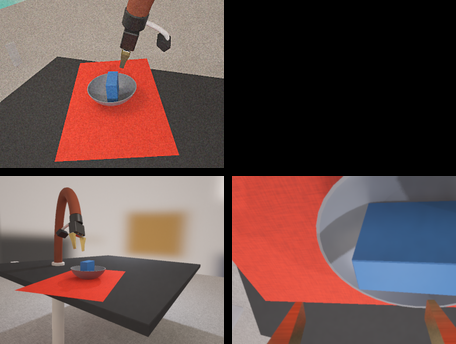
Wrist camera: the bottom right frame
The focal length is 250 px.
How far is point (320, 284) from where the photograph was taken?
0.37 m

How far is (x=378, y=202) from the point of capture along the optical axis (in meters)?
0.24

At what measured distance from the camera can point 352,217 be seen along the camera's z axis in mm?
244

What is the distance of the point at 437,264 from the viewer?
0.17m

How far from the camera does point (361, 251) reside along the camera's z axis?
19.2cm
